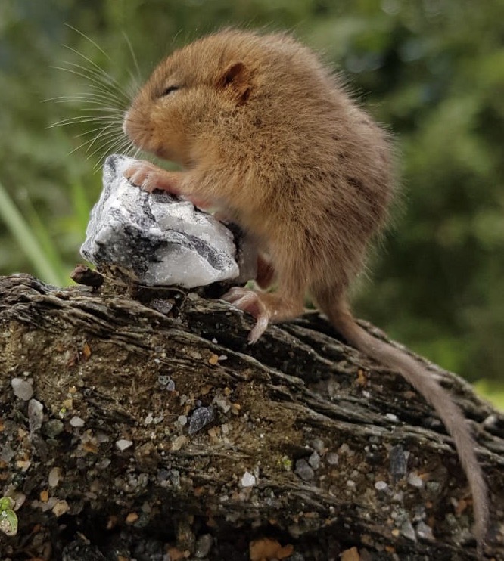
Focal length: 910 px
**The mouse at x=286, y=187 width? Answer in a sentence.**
That'd be about 1.3 inches.

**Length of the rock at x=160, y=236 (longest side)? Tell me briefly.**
close to 1.2 inches

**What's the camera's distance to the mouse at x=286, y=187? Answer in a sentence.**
I'd estimate 6.7 inches.

